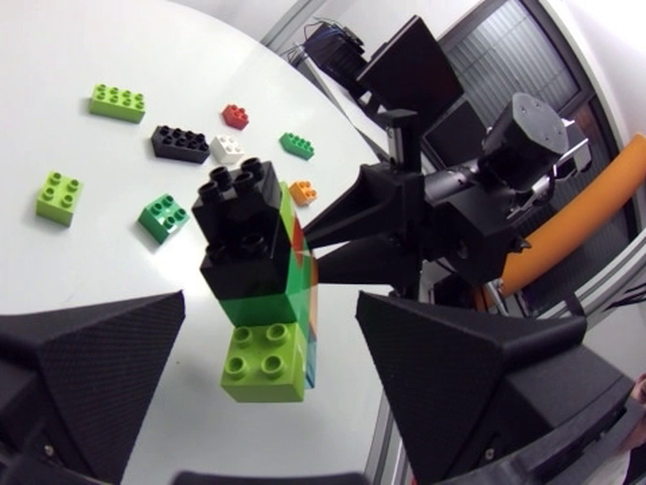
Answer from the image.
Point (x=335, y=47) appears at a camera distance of 4.1 feet.
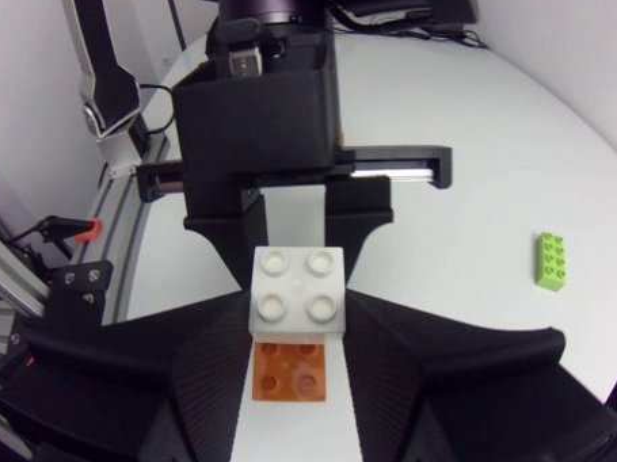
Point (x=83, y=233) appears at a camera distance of 1.0 feet.
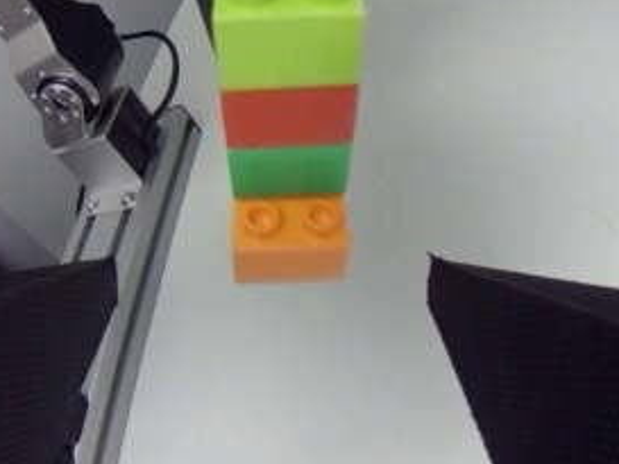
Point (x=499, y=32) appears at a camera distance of 1.3 feet.
